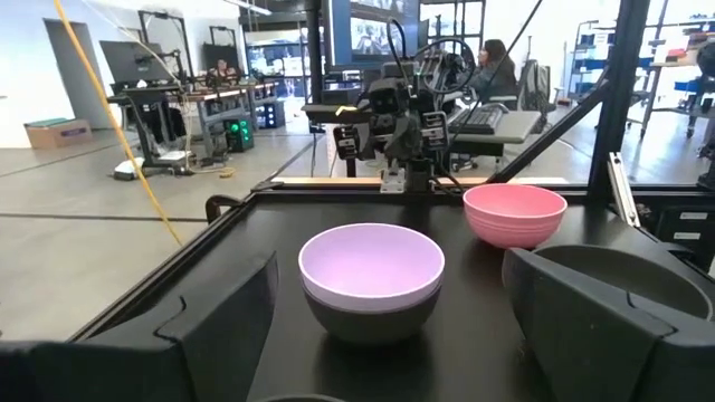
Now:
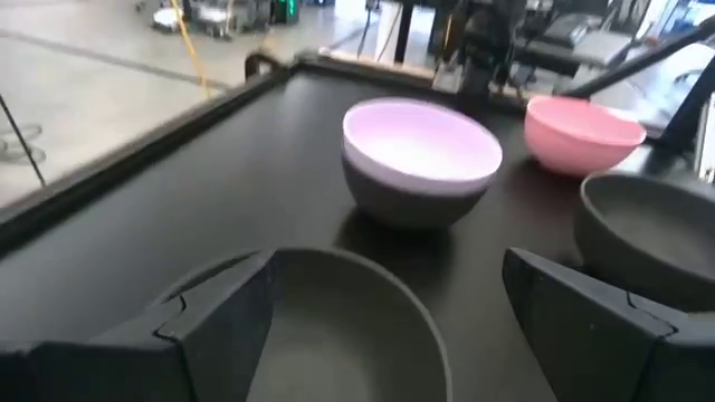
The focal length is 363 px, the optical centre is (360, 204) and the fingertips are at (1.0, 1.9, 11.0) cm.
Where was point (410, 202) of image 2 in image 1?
[376, 321]
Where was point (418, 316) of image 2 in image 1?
out of view
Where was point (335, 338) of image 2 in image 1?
out of view
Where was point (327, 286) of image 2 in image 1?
out of view
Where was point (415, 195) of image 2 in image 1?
[378, 314]
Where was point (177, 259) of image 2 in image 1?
out of view
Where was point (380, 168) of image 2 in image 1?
[341, 298]
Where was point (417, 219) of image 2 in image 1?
[386, 334]
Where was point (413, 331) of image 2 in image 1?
out of view
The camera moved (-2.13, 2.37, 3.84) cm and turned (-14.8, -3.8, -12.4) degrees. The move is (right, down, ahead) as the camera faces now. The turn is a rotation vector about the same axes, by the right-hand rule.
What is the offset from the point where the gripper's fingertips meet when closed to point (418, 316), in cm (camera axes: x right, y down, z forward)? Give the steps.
Match in image 1: out of view, so can't triangulate
Depth by eye ~ 21.4 cm
Right of the camera = (x - centre x) * depth / focal length = (418 - 360) * 21.4 / 363 = 3.4 cm
Down from the camera = (y - centre y) * depth / focal length = (316 - 204) * 21.4 / 363 = 6.6 cm
Offset = (right, down, depth) - fingertips = (3.4, 6.6, 21.4) - (1.0, 1.9, 11.0) = (2.4, 4.7, 10.4) cm
Would closing now pinch that exact spot? no
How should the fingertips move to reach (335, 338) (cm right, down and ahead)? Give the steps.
Match in image 1: out of view, so can't triangulate
Depth by eye ~ 25.5 cm
Right of the camera = (x - centre x) * depth / focal length = (335 - 360) * 25.5 / 363 = -1.8 cm
Down from the camera = (y - centre y) * depth / focal length = (338 - 204) * 25.5 / 363 = 9.4 cm
Offset = (right, down, depth) - fingertips = (-1.8, 9.4, 25.5) - (1.0, 1.9, 11.0) = (-2.8, 7.5, 14.5) cm
Would closing now pinch that exact spot? no
